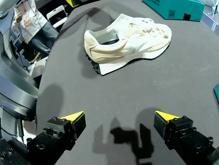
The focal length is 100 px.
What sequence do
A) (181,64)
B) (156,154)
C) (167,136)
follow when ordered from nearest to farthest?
(167,136), (156,154), (181,64)

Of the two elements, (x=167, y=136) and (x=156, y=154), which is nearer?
(x=167, y=136)

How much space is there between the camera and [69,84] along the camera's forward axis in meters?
0.294

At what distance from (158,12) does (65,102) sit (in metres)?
0.616

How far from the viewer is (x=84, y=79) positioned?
289mm

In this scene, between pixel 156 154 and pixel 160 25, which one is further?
pixel 160 25

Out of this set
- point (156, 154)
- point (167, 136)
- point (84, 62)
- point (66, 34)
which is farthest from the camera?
point (66, 34)

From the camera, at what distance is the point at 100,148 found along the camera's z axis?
19.0 cm

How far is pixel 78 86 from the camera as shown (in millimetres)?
282

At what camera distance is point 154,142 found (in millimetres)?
169

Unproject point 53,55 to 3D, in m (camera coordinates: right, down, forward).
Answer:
(-0.271, -0.123, 0.396)

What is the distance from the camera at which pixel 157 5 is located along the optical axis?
366 millimetres

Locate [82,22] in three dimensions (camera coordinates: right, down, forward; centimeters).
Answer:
(-17.7, -35.6, 49.2)

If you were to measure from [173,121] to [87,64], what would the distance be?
0.965 feet

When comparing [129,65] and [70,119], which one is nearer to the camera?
[70,119]

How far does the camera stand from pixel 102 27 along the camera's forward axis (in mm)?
408

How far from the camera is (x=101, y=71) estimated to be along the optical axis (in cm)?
27.2

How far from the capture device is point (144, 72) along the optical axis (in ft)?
0.831

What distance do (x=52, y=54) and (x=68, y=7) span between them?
7.561ft

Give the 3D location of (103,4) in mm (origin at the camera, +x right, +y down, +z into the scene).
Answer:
(-66, -623, 601)

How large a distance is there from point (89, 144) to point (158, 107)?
18.9 centimetres

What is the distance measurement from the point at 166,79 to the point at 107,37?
0.203 meters

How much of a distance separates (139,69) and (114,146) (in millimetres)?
213
